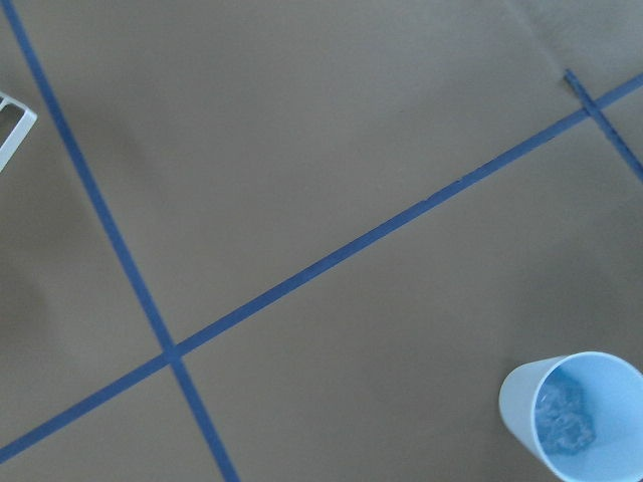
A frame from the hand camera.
- please estimate depth for the spot at x=85, y=166
(in inches) Answer in JSON.
- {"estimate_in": 15.6}
- please estimate depth for the spot at x=495, y=153
(in inches) Answer in JSON.
- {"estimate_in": 15.5}
- please estimate depth for the spot at x=59, y=126
(in inches) Answer in JSON.
- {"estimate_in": 15.9}
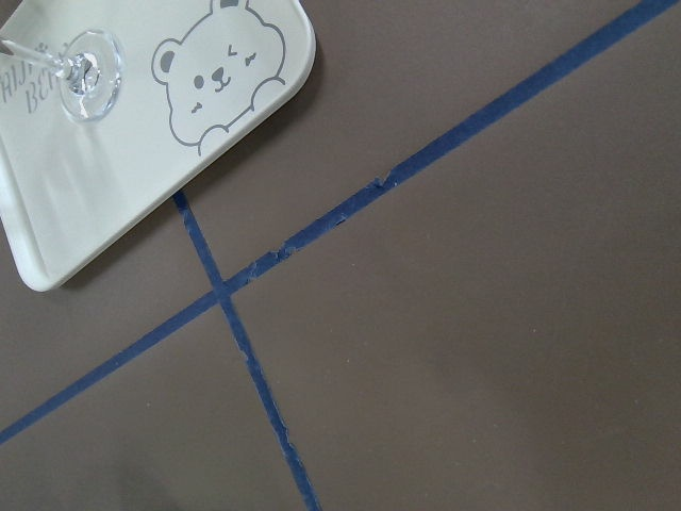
- please estimate depth for the spot at x=336, y=91
(in inches) Answer in JSON.
- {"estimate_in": 11.4}
- please estimate depth for the spot at x=584, y=316
(in inches) Answer in JSON.
- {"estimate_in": 9.2}
- please estimate depth for the spot at x=249, y=262
(in inches) Answer in JSON.
- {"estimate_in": 12.5}
